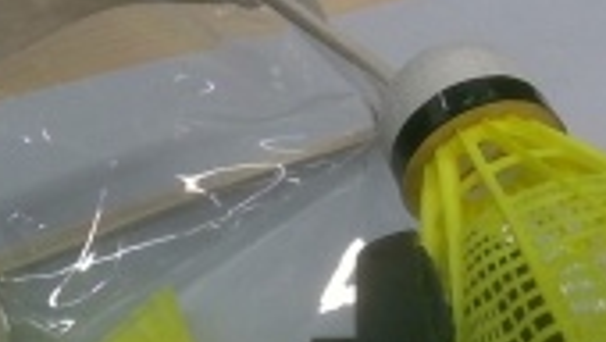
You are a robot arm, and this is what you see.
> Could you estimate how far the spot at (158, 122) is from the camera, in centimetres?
38.7 centimetres.
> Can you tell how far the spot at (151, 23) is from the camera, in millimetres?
420 millimetres.
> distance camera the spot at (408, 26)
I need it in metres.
0.429 metres.
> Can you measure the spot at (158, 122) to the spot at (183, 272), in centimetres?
8.0 centimetres.
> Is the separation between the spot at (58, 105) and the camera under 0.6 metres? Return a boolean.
True
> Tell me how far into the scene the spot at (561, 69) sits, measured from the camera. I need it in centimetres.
42.1 centimetres.
